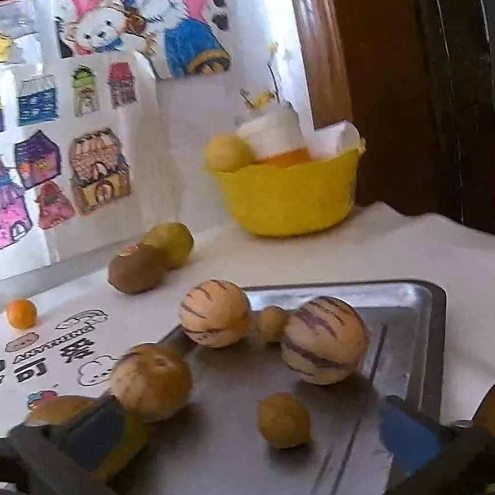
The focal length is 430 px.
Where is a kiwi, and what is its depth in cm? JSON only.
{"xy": [137, 269], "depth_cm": 43.0}
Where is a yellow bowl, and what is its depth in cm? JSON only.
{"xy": [304, 197], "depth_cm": 47.5}
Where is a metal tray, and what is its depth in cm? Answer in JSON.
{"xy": [206, 461], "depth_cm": 21.1}
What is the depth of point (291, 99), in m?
0.596
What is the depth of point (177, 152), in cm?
56.9
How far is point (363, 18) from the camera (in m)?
0.508
